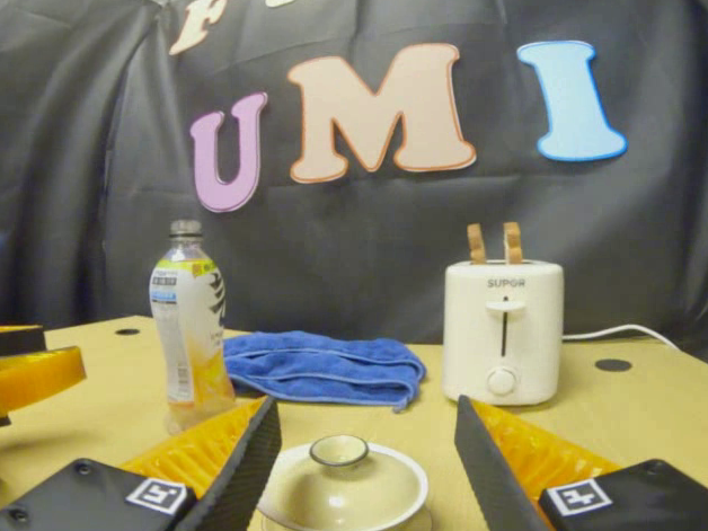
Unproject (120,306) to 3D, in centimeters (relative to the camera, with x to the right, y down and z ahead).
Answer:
(-78.5, 15.7, 102.4)

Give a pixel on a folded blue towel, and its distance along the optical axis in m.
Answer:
(324,366), 0.455 m

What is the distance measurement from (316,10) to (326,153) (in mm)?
524

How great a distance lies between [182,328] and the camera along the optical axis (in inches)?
11.45

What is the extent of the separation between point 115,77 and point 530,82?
1403 millimetres

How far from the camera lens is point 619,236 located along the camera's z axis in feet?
1.80

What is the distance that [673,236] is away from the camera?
0.49m

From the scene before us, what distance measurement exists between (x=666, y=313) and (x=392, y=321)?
59.1 cm

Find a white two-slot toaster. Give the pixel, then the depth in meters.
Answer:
(503,330), 0.357 meters

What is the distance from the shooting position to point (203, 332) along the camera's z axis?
30.2 centimetres

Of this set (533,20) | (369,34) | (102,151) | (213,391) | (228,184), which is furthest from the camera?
(102,151)

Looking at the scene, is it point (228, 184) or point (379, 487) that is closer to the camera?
point (379, 487)

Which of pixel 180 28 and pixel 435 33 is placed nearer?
pixel 435 33

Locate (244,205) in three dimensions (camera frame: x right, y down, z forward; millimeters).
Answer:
(-286, -173, 892)

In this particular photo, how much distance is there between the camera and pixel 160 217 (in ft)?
3.23

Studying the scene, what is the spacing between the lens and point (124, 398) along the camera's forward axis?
379mm

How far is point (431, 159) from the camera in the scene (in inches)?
27.64

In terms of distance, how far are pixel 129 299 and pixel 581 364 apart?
1220mm

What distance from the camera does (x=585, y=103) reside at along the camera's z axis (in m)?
0.56
